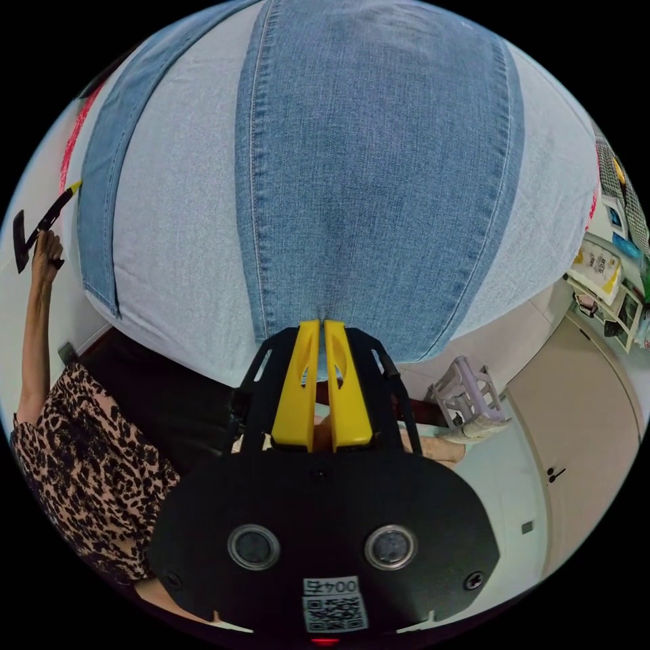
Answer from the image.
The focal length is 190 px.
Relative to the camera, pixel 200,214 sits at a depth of 0.151 m.
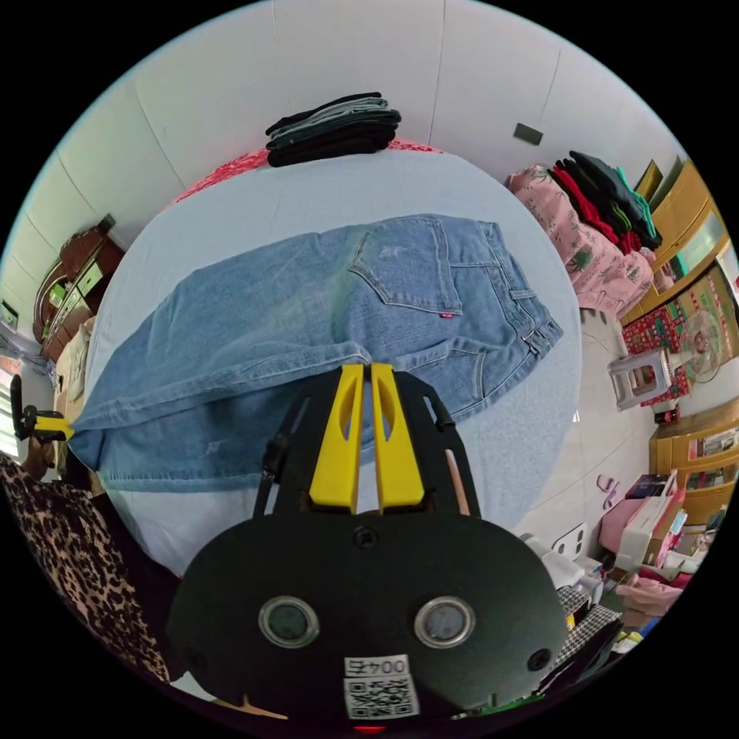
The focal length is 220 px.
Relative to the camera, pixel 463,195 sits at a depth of 0.397 m.
